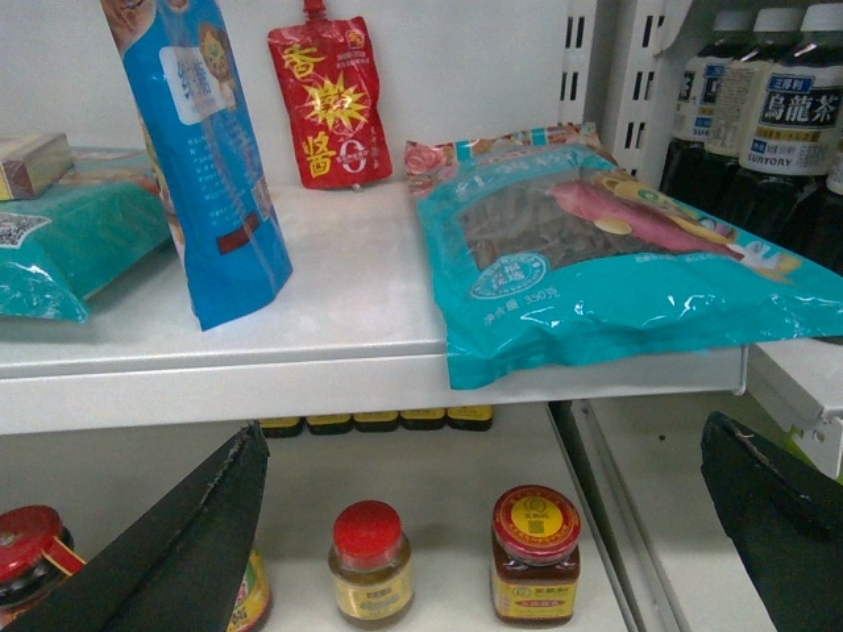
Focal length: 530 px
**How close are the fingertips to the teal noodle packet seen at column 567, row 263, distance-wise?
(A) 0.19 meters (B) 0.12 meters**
A

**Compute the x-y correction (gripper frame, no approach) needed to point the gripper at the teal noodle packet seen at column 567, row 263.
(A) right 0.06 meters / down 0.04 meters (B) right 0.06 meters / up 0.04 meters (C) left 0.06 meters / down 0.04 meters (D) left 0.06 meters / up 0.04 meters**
A

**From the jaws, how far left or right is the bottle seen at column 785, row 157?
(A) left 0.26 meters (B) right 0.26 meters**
B

